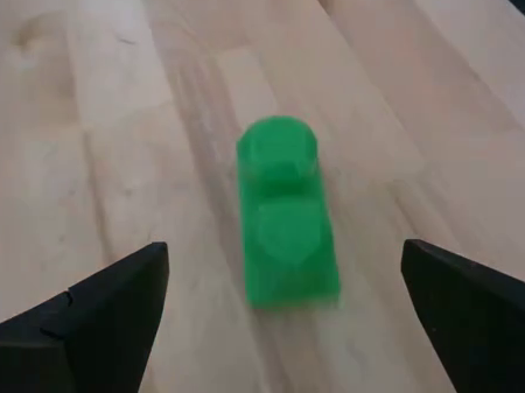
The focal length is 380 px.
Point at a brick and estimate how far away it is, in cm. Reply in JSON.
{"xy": [282, 223], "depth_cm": 12.5}
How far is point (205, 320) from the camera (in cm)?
14.2
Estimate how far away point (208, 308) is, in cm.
14.4
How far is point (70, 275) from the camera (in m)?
0.154
